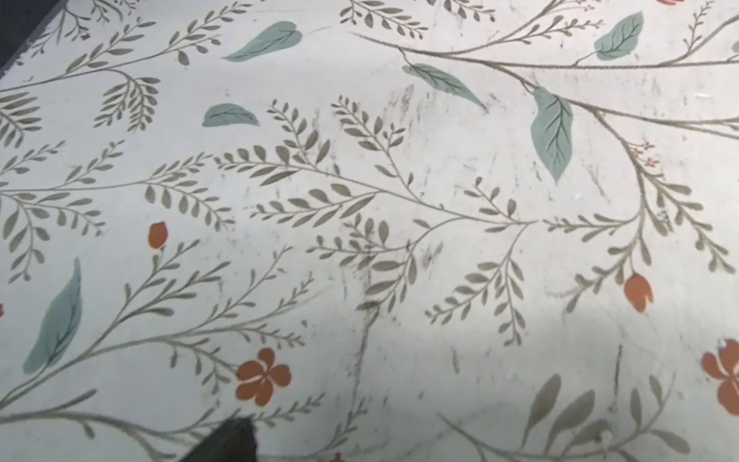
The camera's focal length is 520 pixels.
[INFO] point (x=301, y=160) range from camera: 0.199 m
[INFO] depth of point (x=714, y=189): 0.147 m
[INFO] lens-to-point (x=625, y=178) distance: 0.158 m
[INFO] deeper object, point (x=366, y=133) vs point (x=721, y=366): point (x=366, y=133)
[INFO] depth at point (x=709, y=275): 0.136 m
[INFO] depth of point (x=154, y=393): 0.173 m
